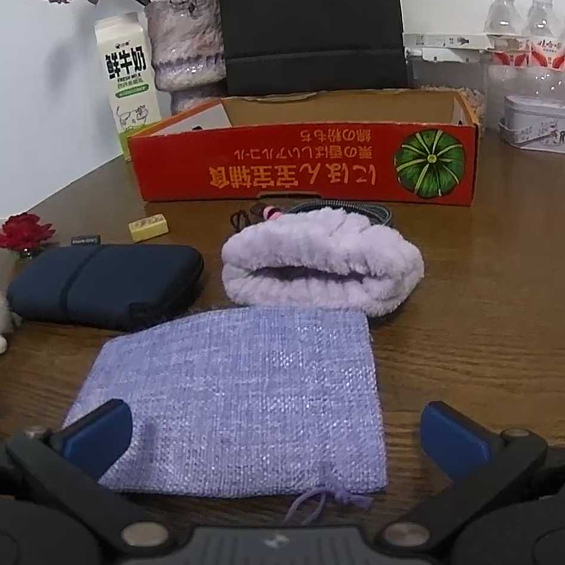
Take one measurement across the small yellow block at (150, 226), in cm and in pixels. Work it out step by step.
Actual span ≈ 3.1 cm
Edges: (130, 233), (166, 222)
Span in pixels = √((166 - 130)² + (233 - 222)²) = 38 px
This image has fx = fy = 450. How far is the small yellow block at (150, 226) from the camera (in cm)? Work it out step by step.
Distance from the camera = focal length × actual span / span in pixels = 450 × 3.1 / 38 = 36.7 cm
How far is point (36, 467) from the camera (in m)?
0.069
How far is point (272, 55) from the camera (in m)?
0.544
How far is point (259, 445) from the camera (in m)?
0.156
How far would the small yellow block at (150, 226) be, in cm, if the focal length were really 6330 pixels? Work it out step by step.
Distance from the camera = focal length × actual span / span in pixels = 6330 × 3.1 / 38 = 516.4 cm
